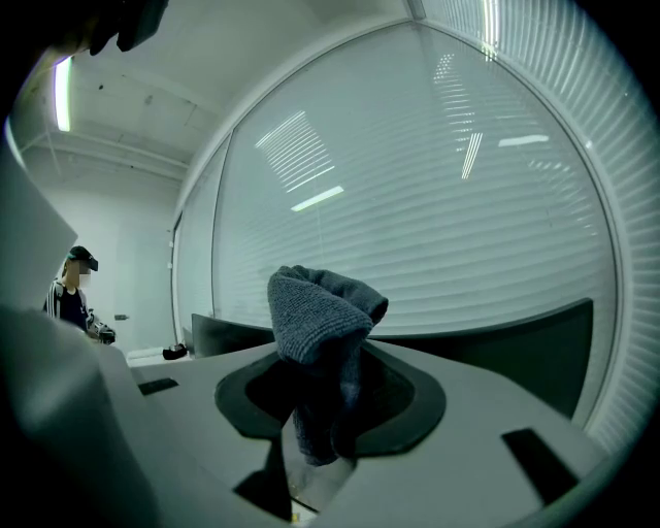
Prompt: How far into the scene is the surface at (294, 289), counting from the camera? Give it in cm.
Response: ~8.5cm

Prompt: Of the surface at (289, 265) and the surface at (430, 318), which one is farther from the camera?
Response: the surface at (289, 265)

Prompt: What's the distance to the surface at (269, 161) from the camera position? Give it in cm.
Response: ~48.8cm

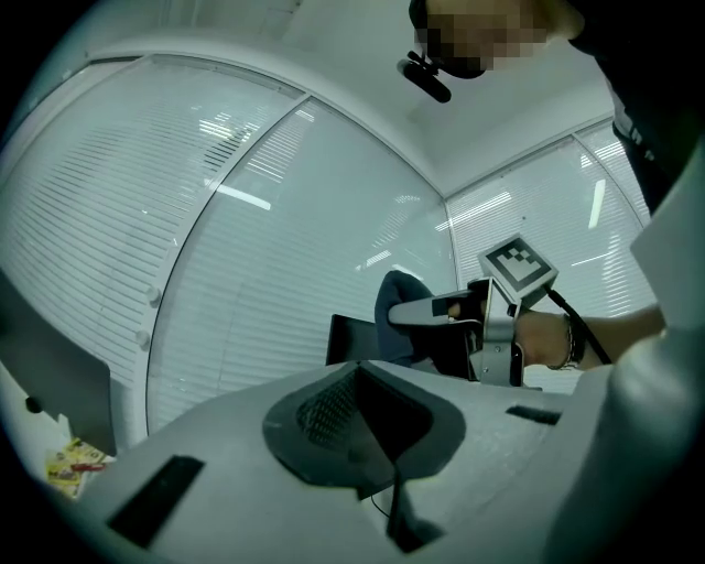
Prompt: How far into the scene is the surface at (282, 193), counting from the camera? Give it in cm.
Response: ~46.1cm

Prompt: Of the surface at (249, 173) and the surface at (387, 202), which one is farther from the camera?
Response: the surface at (387, 202)

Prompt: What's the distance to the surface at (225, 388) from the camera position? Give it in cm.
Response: ~27.5cm

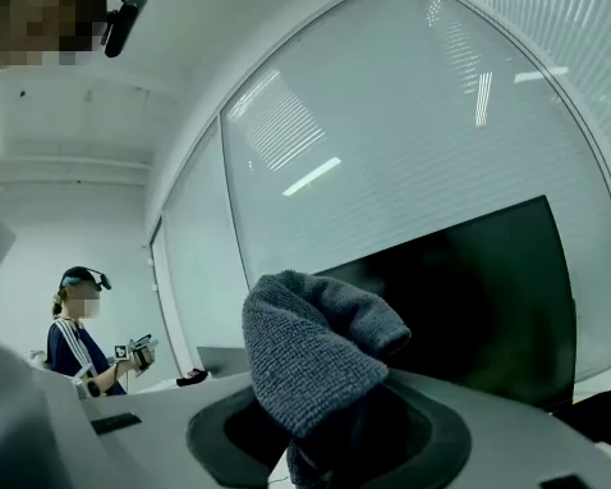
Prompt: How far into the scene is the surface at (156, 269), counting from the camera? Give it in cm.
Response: ~214.2cm

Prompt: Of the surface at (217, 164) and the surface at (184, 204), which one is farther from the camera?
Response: the surface at (184, 204)

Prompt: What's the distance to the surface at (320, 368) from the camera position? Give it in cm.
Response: ~5.5cm

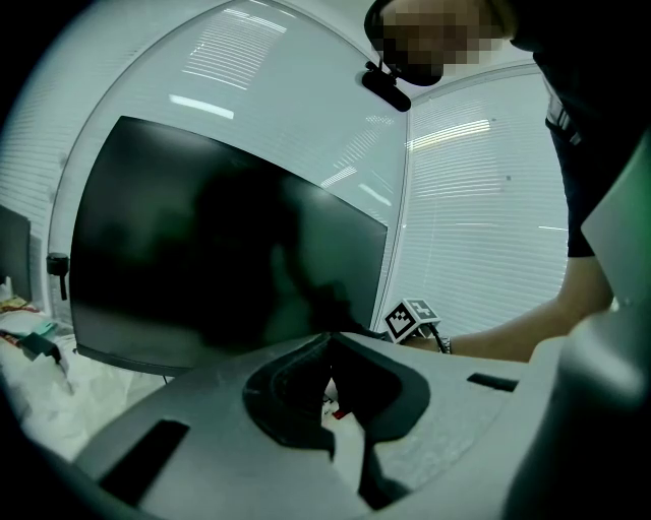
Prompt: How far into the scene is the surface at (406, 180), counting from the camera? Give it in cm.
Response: ~73.8cm

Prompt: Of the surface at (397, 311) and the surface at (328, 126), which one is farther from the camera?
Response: the surface at (328, 126)

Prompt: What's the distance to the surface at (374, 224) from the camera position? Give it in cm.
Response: ~37.9cm

